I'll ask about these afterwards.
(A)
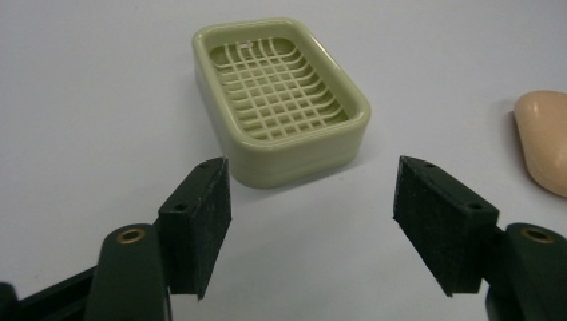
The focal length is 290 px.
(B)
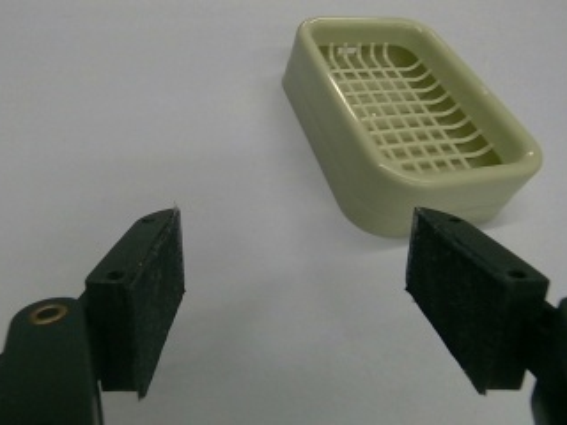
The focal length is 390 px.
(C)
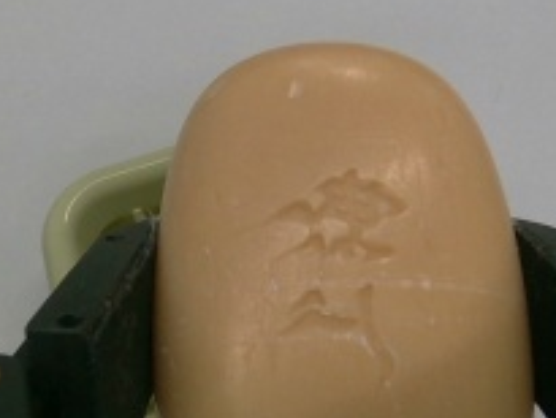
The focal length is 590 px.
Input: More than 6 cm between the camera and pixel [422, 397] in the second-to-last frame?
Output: Yes.
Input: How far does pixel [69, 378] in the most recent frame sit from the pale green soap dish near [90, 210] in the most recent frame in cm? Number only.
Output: 9.5
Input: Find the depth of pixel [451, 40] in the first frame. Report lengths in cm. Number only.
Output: 28.4
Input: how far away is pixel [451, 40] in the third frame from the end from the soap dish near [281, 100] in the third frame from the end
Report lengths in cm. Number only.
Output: 20.9
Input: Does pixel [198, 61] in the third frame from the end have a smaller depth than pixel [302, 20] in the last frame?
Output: Yes.
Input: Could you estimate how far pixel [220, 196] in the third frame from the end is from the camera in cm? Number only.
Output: 9.0
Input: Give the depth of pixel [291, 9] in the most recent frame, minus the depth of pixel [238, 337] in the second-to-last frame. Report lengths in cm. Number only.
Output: 10.3
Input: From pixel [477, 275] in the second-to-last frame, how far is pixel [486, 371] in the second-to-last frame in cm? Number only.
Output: 1.8
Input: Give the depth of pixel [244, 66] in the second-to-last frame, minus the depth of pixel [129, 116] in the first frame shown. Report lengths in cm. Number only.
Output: 3.4
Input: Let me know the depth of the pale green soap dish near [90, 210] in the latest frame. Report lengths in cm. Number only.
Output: 15.6
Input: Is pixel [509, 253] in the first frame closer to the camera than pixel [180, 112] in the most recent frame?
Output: Yes.
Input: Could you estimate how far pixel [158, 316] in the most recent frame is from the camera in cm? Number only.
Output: 8.5
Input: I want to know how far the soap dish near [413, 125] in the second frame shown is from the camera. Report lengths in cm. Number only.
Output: 19.6
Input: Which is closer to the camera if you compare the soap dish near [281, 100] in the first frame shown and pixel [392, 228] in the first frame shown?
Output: pixel [392, 228] in the first frame shown
